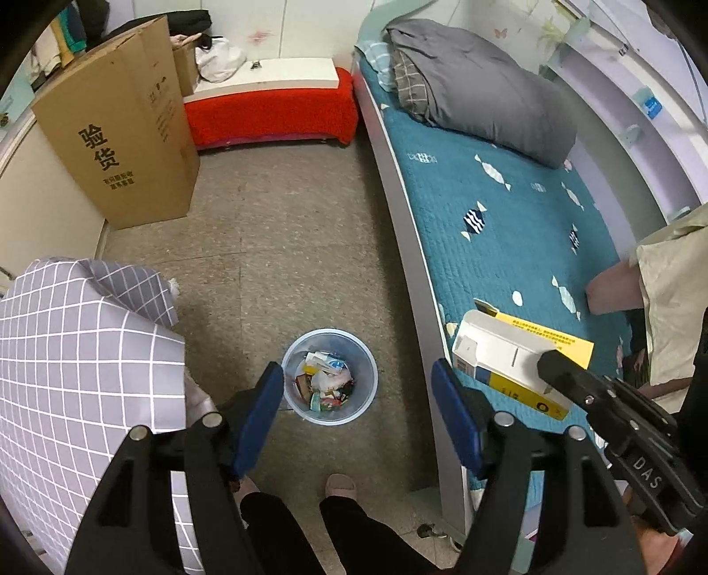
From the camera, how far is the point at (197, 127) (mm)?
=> ~879 millimetres
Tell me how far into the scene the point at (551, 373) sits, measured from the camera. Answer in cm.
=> ~12 centimetres
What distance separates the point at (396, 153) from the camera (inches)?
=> ~30 inches
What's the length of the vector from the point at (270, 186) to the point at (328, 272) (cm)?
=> ~49 centimetres
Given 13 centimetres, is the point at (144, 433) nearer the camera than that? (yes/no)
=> Yes
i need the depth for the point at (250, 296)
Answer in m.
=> ~0.93 metres
